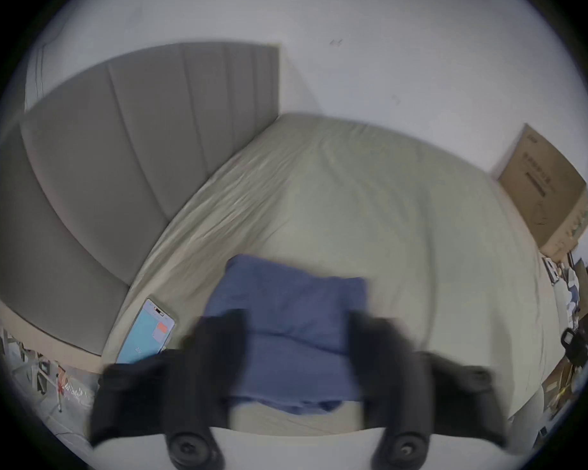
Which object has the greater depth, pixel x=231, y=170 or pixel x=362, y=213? pixel x=231, y=170
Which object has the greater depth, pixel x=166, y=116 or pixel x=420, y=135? pixel x=420, y=135
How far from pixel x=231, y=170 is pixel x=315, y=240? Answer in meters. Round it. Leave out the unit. 0.31
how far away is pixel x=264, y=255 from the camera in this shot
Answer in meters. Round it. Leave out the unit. 0.30
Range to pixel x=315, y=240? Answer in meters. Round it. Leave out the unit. 0.32
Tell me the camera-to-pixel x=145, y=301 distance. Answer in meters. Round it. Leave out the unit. 0.22
